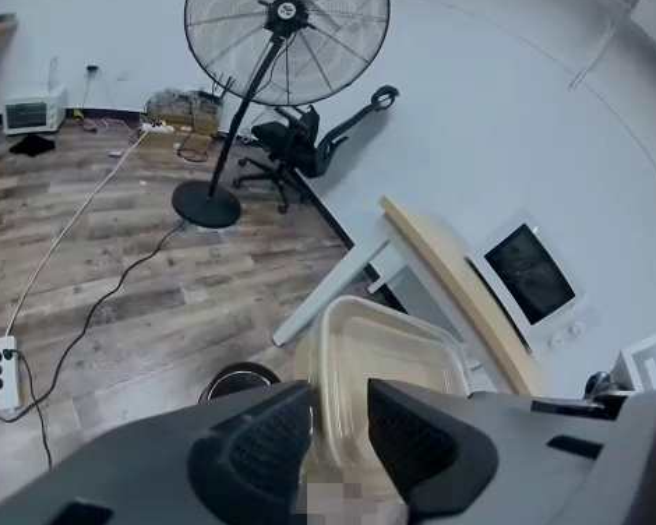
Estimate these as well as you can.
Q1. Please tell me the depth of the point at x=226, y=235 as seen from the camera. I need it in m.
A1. 1.2

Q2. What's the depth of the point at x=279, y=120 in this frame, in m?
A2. 2.2

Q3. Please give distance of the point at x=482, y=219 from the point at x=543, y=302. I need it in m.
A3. 1.0

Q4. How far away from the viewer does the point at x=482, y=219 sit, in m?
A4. 1.3

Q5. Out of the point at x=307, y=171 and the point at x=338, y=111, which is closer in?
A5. point at x=307, y=171

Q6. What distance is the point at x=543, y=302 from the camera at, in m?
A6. 0.5

